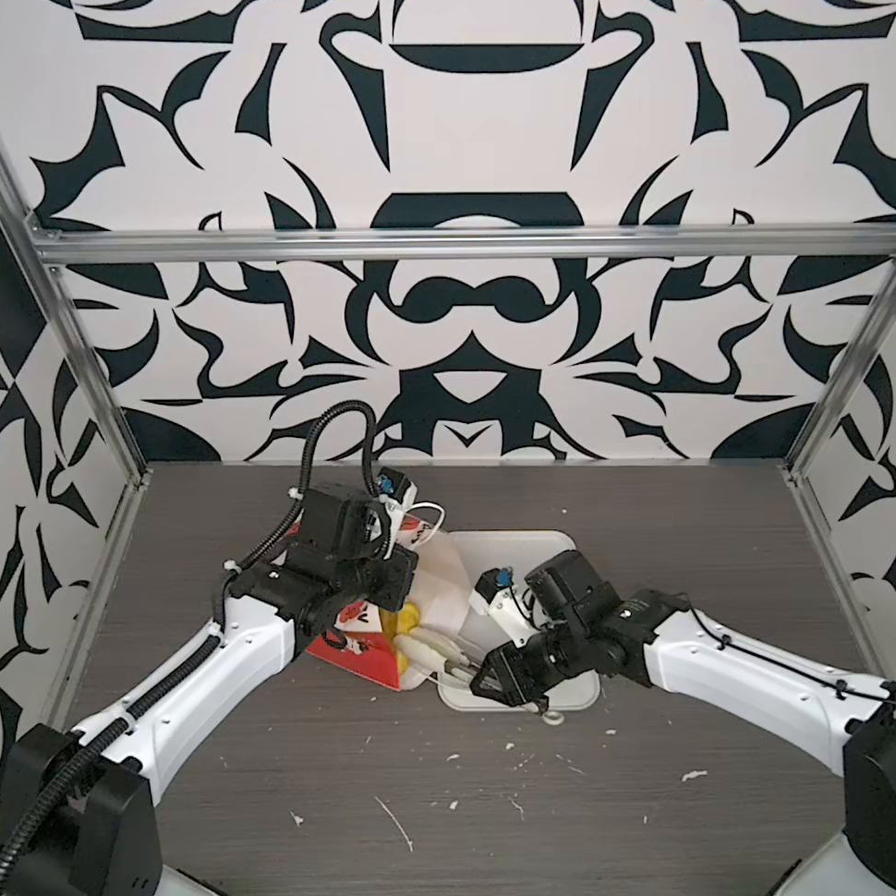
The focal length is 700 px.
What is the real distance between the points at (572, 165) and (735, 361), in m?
0.43
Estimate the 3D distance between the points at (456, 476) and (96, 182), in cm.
67.9
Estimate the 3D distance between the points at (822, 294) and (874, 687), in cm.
75.1
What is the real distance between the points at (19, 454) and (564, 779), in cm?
85.1
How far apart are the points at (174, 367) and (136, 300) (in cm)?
11.5
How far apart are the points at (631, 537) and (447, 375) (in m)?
0.40
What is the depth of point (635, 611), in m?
0.64
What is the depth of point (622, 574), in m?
1.07
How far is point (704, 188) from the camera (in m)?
0.92
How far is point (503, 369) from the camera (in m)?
1.15
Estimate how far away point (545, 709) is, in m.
0.79
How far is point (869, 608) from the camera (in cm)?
109.1
